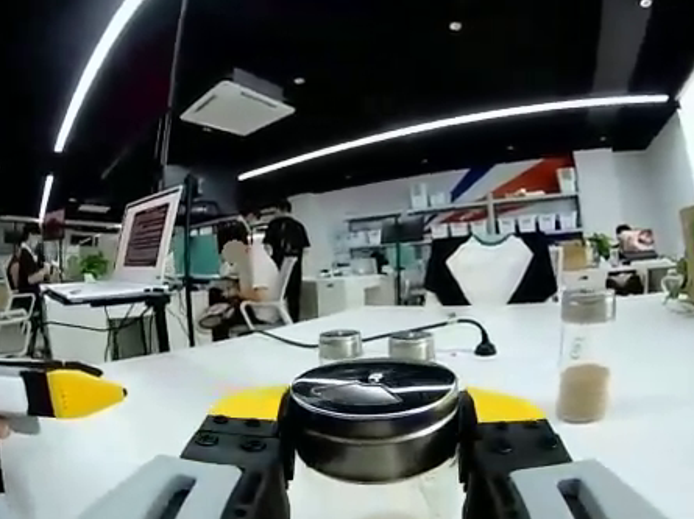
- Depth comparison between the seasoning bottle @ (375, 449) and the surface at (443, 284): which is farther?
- the surface at (443, 284)
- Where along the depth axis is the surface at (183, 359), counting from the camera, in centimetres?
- 54.0 centimetres
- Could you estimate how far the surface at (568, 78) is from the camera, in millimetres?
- 2469 millimetres
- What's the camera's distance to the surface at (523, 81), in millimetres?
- 2717 millimetres
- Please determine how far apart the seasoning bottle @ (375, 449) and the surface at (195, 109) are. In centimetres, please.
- 350.7 centimetres
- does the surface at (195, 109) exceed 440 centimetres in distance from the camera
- no
